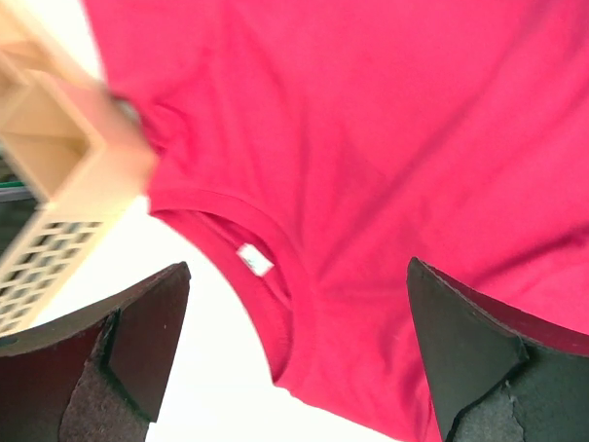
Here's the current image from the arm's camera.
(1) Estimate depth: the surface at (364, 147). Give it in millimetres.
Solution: about 308 mm
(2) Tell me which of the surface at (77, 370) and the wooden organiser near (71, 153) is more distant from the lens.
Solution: the wooden organiser near (71, 153)
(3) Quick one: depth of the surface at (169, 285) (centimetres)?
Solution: about 12.7 cm
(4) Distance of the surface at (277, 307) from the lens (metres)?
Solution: about 0.326 m
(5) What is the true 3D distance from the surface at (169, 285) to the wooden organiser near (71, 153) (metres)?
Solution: about 0.295 m
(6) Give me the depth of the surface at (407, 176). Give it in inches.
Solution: about 11.8 in
